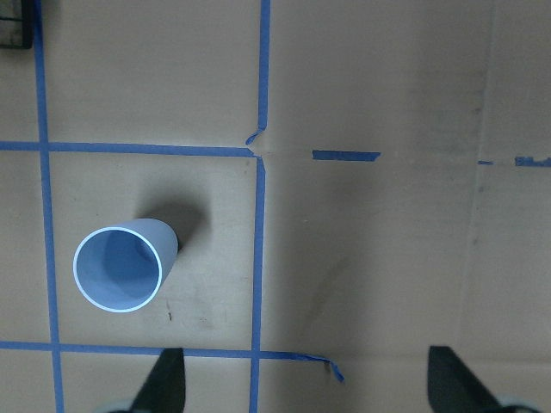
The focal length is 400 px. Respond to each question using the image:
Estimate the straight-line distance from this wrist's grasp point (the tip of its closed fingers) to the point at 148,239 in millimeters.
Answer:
238

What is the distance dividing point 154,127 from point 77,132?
86 mm

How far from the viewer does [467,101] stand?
0.43 metres

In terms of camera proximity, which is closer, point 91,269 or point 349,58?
point 91,269

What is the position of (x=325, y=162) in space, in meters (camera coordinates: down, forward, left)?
(-0.048, 0.439, -0.051)

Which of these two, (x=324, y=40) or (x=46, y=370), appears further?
(x=46, y=370)

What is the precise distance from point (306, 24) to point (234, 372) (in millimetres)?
406

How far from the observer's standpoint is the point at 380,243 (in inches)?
17.85

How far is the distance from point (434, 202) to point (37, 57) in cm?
46.0

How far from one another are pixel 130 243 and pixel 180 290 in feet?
0.26

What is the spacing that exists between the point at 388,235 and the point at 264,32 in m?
0.26

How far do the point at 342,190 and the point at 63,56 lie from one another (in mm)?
334

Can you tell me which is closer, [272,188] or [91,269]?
[91,269]

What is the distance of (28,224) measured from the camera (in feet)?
1.49

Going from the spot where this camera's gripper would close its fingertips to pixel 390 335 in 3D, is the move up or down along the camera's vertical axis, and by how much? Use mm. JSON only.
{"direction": "down", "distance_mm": 95}

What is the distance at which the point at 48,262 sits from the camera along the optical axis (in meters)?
0.46

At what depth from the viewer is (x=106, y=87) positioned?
0.43m

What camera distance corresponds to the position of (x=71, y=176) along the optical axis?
44.6 centimetres

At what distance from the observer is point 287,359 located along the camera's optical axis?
0.48 meters

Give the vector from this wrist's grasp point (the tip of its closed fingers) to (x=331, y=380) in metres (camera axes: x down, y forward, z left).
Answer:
(0.154, 0.322, -0.052)

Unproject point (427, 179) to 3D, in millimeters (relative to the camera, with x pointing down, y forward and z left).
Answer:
(-29, 441, -164)

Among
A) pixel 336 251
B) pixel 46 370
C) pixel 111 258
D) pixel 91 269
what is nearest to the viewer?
pixel 91 269

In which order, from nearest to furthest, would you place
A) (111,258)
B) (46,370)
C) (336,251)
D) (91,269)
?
(91,269)
(111,258)
(336,251)
(46,370)

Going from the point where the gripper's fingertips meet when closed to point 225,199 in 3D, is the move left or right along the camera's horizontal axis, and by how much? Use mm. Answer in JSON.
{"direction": "left", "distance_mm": 73}

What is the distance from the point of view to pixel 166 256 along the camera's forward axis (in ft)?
1.26

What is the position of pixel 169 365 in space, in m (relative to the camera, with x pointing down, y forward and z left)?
(0.052, 0.130, 0.036)

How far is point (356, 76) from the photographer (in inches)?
16.69
